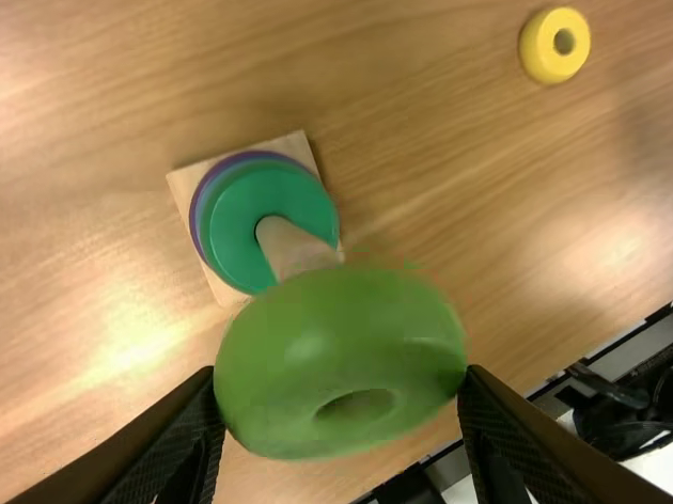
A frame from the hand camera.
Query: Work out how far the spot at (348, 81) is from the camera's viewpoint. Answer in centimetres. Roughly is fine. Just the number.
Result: 27
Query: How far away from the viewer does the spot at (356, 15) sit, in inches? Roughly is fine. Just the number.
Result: 10
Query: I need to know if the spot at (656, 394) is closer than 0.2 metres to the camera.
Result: no
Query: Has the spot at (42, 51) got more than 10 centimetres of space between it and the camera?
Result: yes
